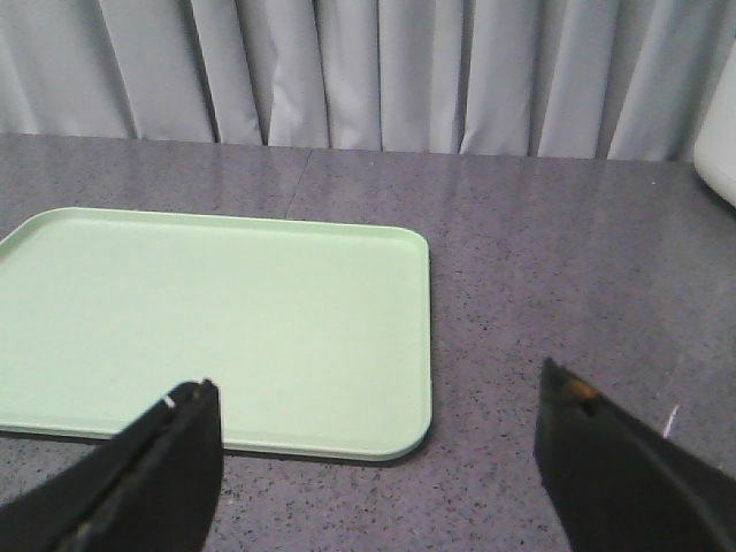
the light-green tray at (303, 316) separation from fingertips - 0.32 m
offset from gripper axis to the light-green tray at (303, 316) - left by 0.05 m, then down by 0.12 m
